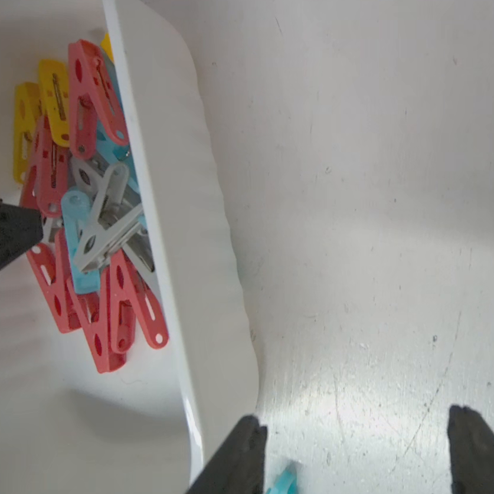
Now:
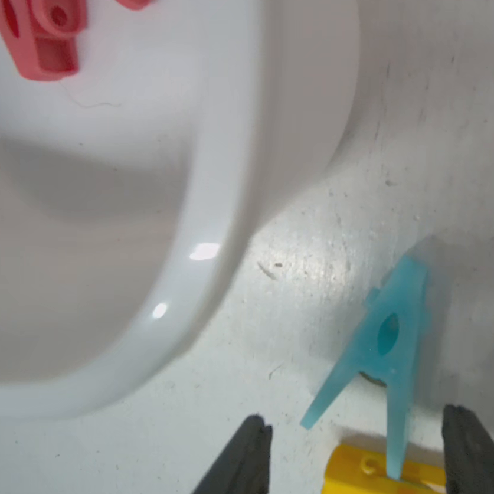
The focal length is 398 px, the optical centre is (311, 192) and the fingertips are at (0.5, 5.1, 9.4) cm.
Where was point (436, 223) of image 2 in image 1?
[298, 454]
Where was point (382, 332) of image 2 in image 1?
out of view
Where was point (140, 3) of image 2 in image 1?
[161, 345]
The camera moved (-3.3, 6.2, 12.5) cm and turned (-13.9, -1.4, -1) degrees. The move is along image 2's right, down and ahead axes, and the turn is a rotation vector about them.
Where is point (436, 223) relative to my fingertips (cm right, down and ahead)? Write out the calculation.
Match in image 1: (298, 454)
Lens distortion: small
With the camera's turn undone = (298, 454) rotated by (13.9, 1.4, 1) degrees = (305, 332)
Disparity in x = 305 − 436 = -131 px
Pixels from centre = 305 − 311 = -6 px
Depth = (focal length × move right − pixels from centre × move ahead) ÷ disparity = (398 × (-3.3) − (-6) × 12.5) ÷ (-131) = (-1313.4 − (-75)) ÷ (-131) = -1238.4 ÷ (-131) = 9.5 cm
Right of the camera = (x − centre x) × depth ÷ focal length = (436 − 311) × 9.5 ÷ 398 = 3.0 cm
Down from the camera = (y − centre y) × depth ÷ focal length = (223 − 192) × 9.5 ÷ 398 = 0.7 cm
Offset = (right, down, depth) − fingertips = (3.0, 0.7, 9.5) − (0.5, 5.1, 9.4) = (2.5, -4.4, 0.1) cm
Is that point where the fingertips would close? no
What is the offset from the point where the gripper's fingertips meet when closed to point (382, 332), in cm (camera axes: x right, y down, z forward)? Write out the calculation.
Match in image 1: out of view, so can't triangulate
Depth ≈ 9.3 cm
Right of the camera ≈ 1.7 cm
Down from the camera ≈ 3.1 cm
Offset = (right, down, depth) − fingertips = (1.7, 3.1, 9.3) − (0.5, 5.1, 9.4) = (1.2, -2.0, -0.1) cm
Is that point where the fingertips would close? no
